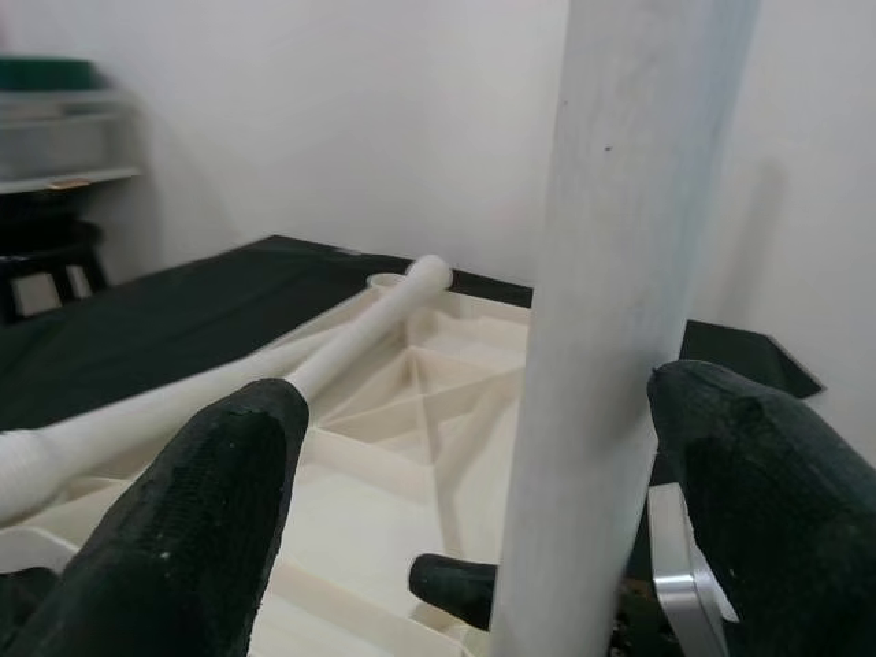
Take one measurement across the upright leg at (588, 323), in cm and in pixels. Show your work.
True span: about 2.8 cm
Endpoints: (531, 316), (682, 335)
Apparent span = sqrt((682 - 531)^2 + (335 - 316)^2) = 152 px
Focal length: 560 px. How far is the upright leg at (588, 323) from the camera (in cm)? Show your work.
Depth = focal length * true span / apparent span = 560 * 2.8 / 152 = 10.3 cm
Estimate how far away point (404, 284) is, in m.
0.602
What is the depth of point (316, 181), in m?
0.850
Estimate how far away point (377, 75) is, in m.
0.786
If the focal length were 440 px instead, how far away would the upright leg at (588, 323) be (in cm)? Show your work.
Depth = focal length * true span / apparent span = 440 * 2.8 / 152 = 8.1 cm
